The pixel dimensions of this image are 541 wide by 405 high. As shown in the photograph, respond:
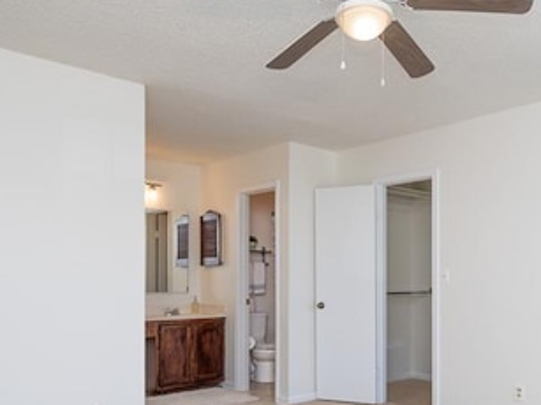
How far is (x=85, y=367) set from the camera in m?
3.55

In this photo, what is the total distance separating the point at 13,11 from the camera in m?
2.96

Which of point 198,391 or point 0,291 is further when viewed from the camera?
point 198,391

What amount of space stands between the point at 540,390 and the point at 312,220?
256 centimetres

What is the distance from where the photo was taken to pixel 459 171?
437 cm

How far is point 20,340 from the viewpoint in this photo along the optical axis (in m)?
3.35

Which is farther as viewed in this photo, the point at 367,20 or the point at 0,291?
the point at 0,291

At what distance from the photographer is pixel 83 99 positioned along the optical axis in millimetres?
3732

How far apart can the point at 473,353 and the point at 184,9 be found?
10.1ft

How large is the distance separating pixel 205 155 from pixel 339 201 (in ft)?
5.01

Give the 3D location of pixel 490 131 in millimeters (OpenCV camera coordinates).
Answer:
(1660, -535, 4155)

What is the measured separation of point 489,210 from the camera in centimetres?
411

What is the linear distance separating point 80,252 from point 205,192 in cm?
287

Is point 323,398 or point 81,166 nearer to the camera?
point 81,166

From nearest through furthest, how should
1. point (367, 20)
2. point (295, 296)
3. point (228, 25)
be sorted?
1. point (367, 20)
2. point (228, 25)
3. point (295, 296)

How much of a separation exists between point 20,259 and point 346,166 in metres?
3.07

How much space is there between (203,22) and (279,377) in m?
3.33

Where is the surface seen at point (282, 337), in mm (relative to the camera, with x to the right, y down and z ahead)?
(124, 1254, 5183)

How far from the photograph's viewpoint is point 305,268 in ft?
17.4

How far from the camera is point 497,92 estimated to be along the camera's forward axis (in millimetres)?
3689

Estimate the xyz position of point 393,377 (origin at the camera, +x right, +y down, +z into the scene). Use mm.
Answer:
(1368, 1948, 6003)

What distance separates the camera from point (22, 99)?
3526 millimetres

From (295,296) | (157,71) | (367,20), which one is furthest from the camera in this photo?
(295,296)
